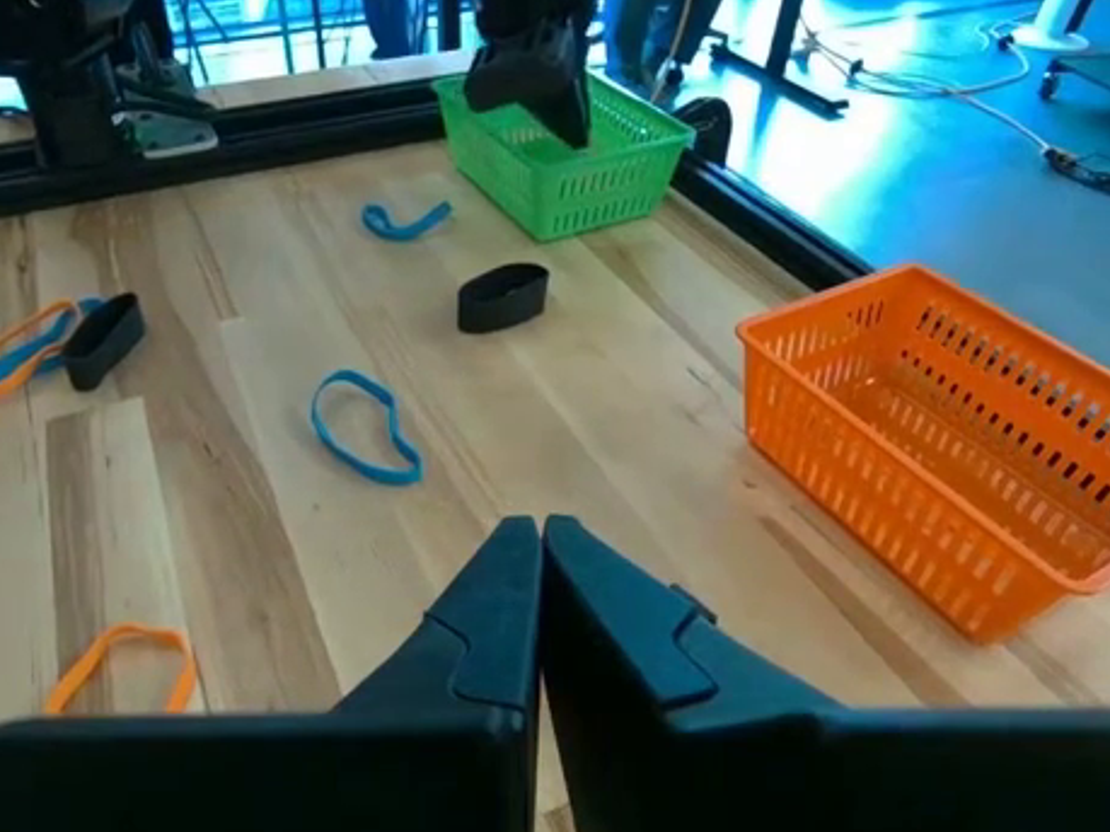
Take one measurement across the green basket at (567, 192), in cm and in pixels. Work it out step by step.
Actual span ≈ 15.3 cm
Edges: (453, 158), (678, 158)
Span in pixels = 678 − 453 = 225 px
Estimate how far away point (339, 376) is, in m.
0.379
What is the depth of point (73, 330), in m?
0.410
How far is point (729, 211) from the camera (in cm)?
49.6
